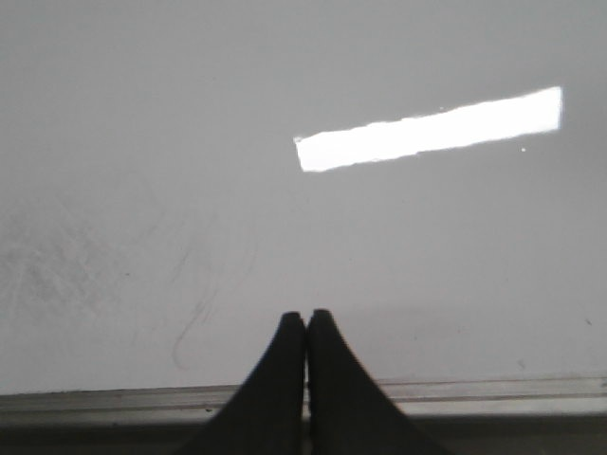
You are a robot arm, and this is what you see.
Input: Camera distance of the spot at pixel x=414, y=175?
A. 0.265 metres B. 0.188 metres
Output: A
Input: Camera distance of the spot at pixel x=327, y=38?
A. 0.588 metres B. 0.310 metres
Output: B
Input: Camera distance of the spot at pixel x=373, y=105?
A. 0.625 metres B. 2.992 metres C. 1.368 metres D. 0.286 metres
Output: D
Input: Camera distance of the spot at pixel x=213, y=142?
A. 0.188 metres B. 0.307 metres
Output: B
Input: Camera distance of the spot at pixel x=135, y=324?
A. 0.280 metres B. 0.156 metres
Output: A
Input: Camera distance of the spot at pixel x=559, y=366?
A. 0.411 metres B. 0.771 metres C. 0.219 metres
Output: C
